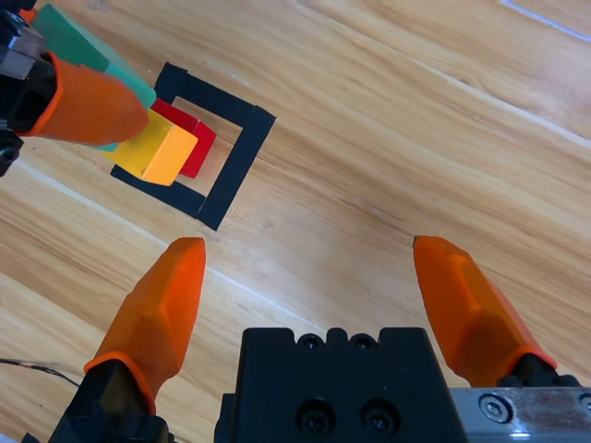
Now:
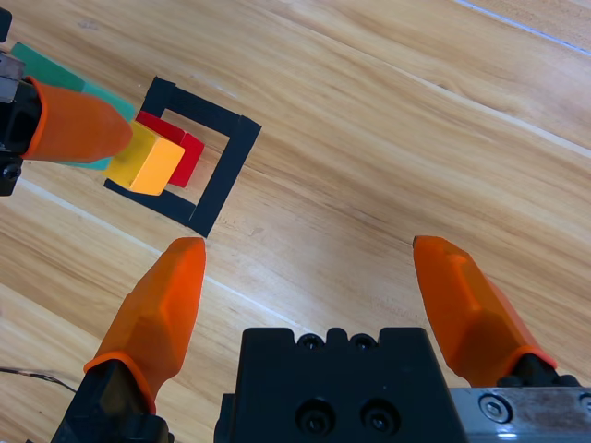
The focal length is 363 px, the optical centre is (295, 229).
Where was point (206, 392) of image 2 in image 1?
[211, 388]
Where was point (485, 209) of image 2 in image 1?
[503, 209]
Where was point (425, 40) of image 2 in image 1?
[447, 33]
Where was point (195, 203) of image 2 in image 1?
[205, 195]
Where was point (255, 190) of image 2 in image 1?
[268, 183]
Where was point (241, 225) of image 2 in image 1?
[252, 219]
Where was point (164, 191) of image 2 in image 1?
[175, 182]
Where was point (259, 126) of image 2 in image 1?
[274, 118]
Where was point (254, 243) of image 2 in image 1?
[265, 237]
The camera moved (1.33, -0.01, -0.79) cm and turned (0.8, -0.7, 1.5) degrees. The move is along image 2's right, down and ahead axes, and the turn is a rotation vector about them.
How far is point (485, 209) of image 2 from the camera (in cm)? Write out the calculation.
In image 1: (503, 209)
Lens distortion: small
Corrected for the turn = (503, 209) rotated by (-0.8, 0.7, -1.5) degrees = (508, 208)
Shift in x = 508 - 485 = 23 px
Pixels from centre = 508 - 295 = 213 px
Depth = (focal length * move right - pixels from centre * move ahead) / shift = (363 * 1.33 - 213 * (-0.79)) / 23 = (482.79 - (-168.27)) / 23 = 651.06 / 23 = 28.3 cm
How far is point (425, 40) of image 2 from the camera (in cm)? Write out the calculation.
In image 1: (447, 33)
Lens distortion: small
Corrected for the turn = (447, 33) rotated by (-0.8, 0.7, -1.5) degrees = (446, 35)
Shift in x = 446 - 425 = 21 px
Pixels from centre = 446 - 295 = 151 px
Depth = (focal length * move right - pixels from centre * move ahead) / shift = (363 * 1.33 - 151 * (-0.79)) / 21 = (482.79 - (-119.29)) / 21 = 602.08 / 21 = 28.7 cm
